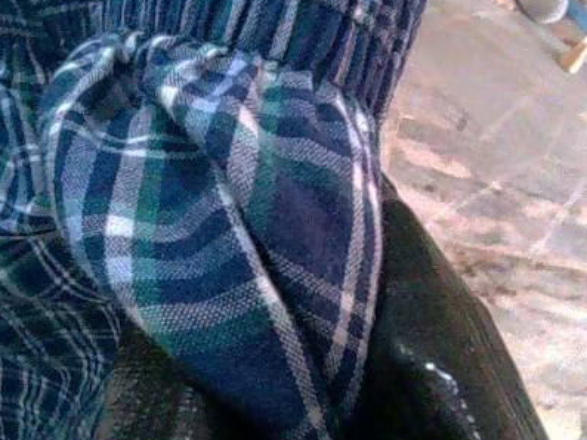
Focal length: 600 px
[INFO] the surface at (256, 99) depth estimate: 6.7 centimeters
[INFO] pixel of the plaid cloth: (192, 151)
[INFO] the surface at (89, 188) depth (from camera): 6.4 centimeters
